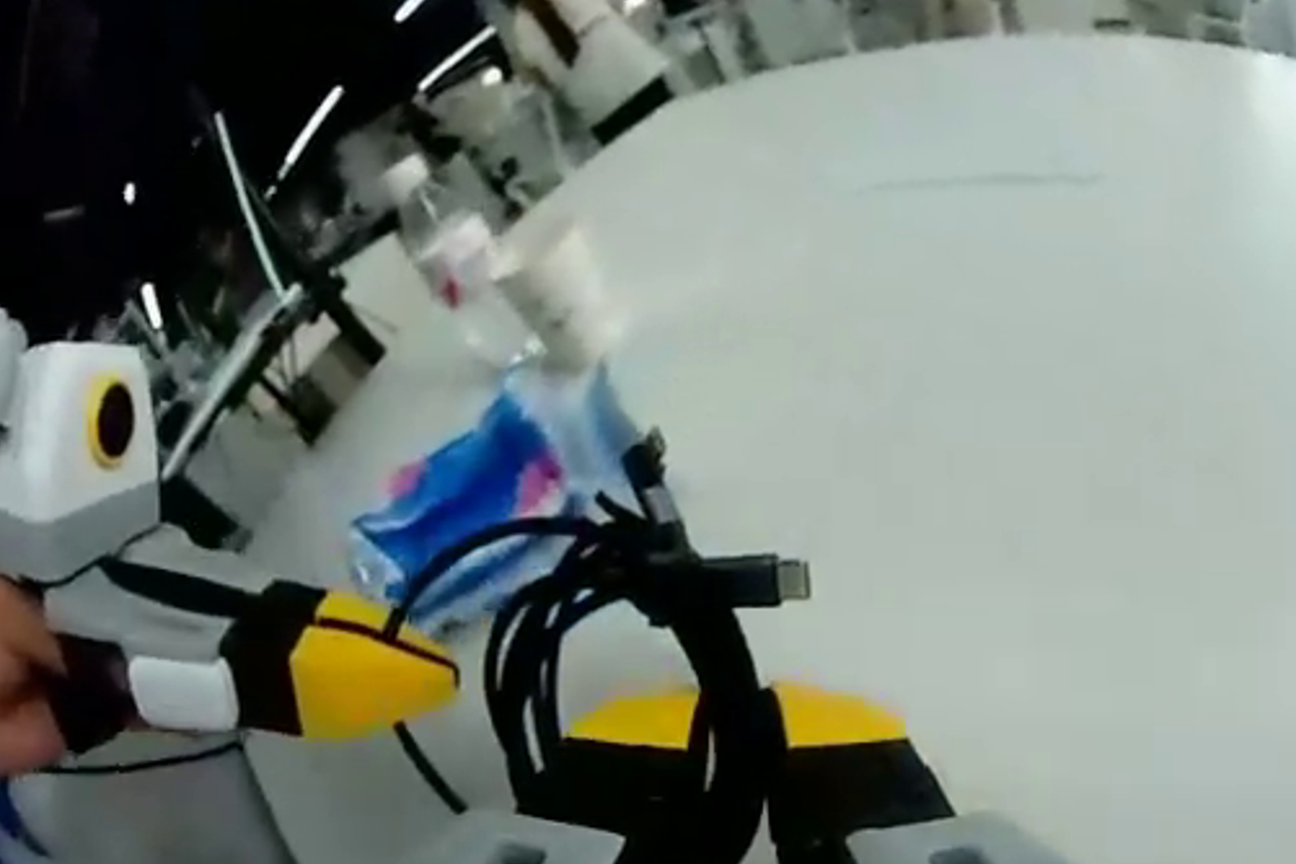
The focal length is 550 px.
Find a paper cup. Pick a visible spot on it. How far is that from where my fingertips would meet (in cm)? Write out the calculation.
Where the fingertips would meet: at (766, 646), depth ≈ 12.8 cm
Paper cup: at (552, 285), depth ≈ 30.4 cm
Forward = object depth - fingertip depth = 30.4 - 12.8 = 17.6 cm
Right of the fingertips ≈ -11.0 cm
Down from the fingertips ≈ -13.6 cm
Total distance = sqrt(forward^2 + right^2 + down^2) = sqrt(17.6^2 + (-11.0)^2 + (-13.6)^2) = 24.8 cm
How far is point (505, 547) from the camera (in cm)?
23.9
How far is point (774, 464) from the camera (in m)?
0.227
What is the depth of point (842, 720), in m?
0.087
